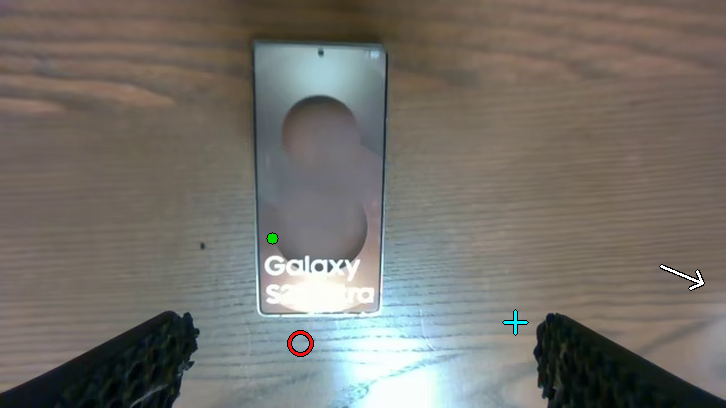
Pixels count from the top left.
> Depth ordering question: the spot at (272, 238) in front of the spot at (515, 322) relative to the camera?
Yes.
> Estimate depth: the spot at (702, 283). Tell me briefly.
0.269 m or so.
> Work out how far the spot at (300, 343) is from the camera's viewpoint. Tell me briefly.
It's 0.242 m away.
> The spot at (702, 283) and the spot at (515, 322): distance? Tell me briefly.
0.146 m
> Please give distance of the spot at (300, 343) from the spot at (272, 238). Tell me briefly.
They're about 0.075 m apart.
